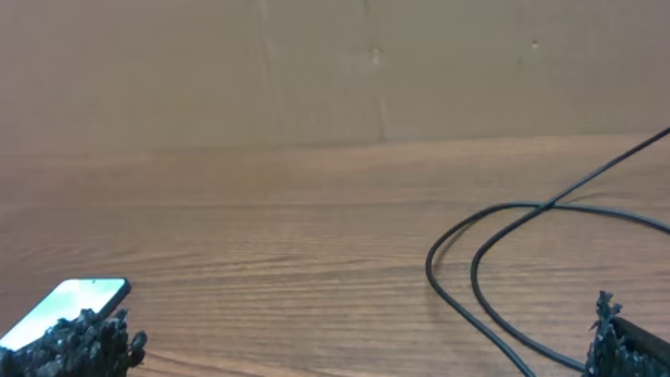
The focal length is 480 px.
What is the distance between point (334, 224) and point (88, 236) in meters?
0.290

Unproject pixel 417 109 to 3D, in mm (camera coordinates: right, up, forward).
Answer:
(108, 102, 617)

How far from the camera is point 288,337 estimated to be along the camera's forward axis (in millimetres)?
364

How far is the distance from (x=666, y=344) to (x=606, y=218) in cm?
38.7

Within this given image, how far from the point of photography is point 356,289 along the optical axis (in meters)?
0.397

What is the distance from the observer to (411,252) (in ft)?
1.401

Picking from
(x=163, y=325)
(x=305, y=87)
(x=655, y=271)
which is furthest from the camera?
(x=305, y=87)

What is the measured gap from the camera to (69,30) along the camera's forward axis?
0.724 metres

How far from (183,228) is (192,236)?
0.023m

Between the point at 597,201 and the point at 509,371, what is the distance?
22.0 centimetres

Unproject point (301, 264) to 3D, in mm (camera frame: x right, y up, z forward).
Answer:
(-29, -68, 442)

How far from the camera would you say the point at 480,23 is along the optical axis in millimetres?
544

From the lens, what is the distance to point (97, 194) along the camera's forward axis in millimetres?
668

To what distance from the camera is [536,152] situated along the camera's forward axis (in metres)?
0.545

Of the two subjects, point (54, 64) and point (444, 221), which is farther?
point (54, 64)

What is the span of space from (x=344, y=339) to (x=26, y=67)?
0.726 metres

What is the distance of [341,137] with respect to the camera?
2.196 ft

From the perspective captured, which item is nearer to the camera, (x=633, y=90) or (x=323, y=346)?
(x=323, y=346)

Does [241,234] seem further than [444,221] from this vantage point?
Yes

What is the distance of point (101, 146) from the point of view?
812 mm

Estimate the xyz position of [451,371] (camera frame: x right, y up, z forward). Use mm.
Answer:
(75, -116, 309)

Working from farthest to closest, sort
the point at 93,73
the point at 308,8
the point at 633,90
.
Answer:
the point at 93,73 → the point at 308,8 → the point at 633,90

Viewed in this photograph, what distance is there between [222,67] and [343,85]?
176mm
